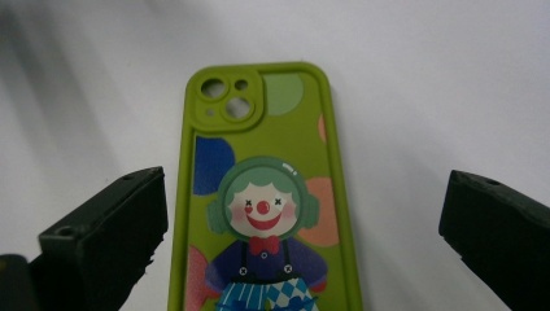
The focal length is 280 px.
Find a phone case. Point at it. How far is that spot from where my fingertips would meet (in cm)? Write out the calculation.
Where the fingertips would meet: pixel (297, 177), depth ≈ 11.2 cm
Phone case: pixel (263, 255), depth ≈ 11.5 cm
Ahead = object depth − fingertip depth = 11.5 − 11.2 = 0.3 cm
Right of the fingertips ≈ -1.3 cm
Down from the fingertips ≈ 3.3 cm
Total distance = √(ahead² + right² + down²) = √(0.3² + (-1.3)² + 3.3²) = 3.6 cm
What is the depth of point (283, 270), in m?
0.113
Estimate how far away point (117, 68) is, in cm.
16.8
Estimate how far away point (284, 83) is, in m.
0.148
